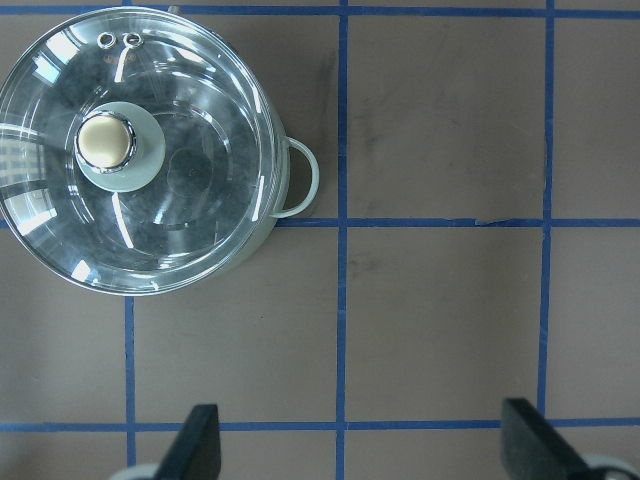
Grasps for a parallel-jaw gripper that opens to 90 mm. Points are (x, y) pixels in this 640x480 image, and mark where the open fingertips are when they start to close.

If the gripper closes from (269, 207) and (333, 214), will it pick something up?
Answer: Yes

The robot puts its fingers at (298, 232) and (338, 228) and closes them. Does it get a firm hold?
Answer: No

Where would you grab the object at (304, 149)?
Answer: [[307, 138], [308, 218]]

